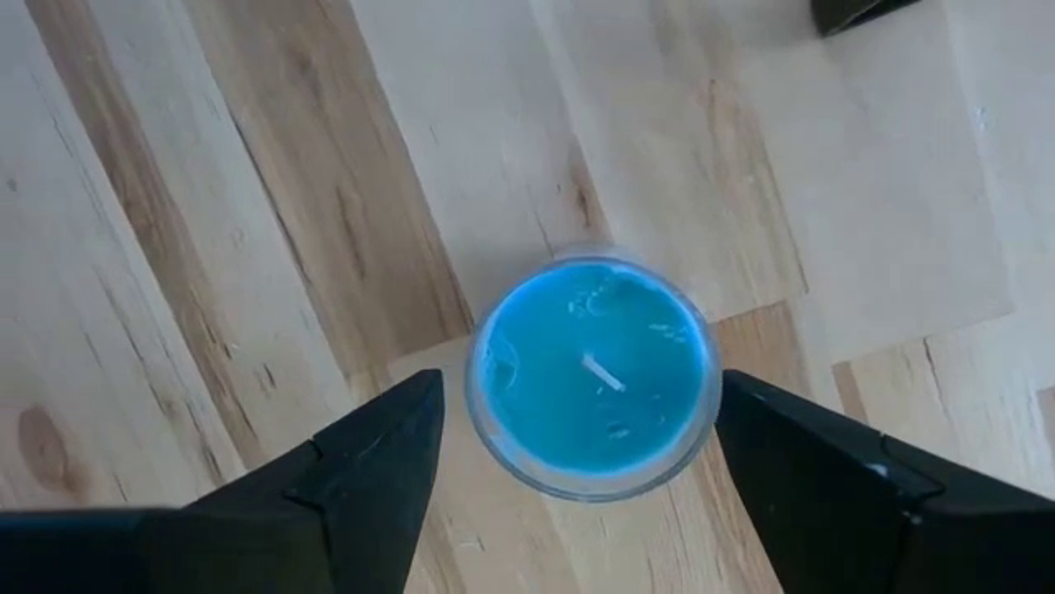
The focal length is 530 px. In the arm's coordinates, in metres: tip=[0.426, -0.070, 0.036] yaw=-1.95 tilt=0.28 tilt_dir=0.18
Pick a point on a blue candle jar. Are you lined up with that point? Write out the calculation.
Blue candle jar: pixel (599, 443)
Spot straight below the gripper: (597, 345)
Offset right in the picture ≈ 0.002 m
Offset up in the picture ≈ -0.013 m
Picture right, in the arm's axes = (cos(yaw), sin(yaw)) = (cos(-1.95), sin(-1.95)) = (-0.370, -0.929)
Picture up, in the arm's axes = (-sin(yaw), cos(yaw)) = (0.929, -0.370)
Move = offset right × picture right + offset up × picture up = 0.002 × (-0.370, -0.929) + (-0.013) × (0.929, -0.370) = (-0.013, 0.003) m
Target = tip + move = (0.426, -0.070) + (-0.013, 0.003) = (0.413, -0.067) m
Distance to move = √((-0.013)² + 0.003²) = 0.013 m
Lined up (within 0.02 m)? 0.013 < 0.02, so yes
